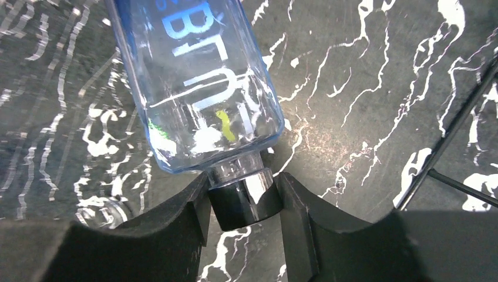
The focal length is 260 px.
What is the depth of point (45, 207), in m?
0.216
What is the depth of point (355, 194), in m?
0.200
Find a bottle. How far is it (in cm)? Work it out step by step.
Position in the image: (204, 97)
Edges: (144, 124), (269, 81)
Size in the image = √((269 - 144)² + (124 - 81)²) = 132 px
True size ≈ 6.6 cm
Distance = focal length · true size / size in the image = 260 · 6.6 / 132 = 13.0 cm
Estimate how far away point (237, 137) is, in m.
0.122
